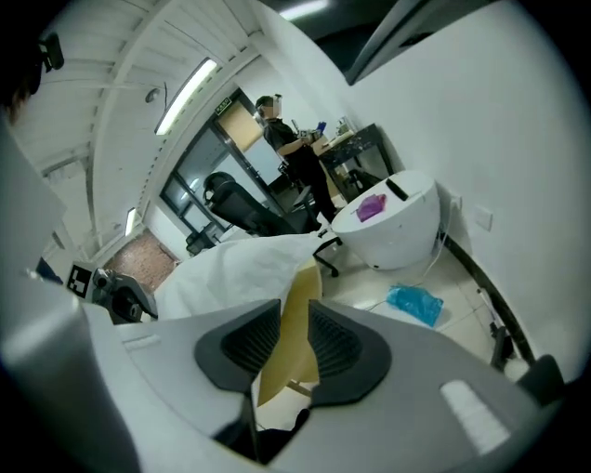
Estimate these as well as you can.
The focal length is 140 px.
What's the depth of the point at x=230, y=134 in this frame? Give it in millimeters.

Approximately 2188 mm

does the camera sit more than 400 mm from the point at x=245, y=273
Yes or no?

No

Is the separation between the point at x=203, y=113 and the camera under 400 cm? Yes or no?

Yes

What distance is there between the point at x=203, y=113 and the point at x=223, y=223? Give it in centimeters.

Approximately 250.6 cm

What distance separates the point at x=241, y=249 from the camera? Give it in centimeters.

Approximately 26.7 cm

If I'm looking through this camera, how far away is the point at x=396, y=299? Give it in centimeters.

Approximately 66.7 cm

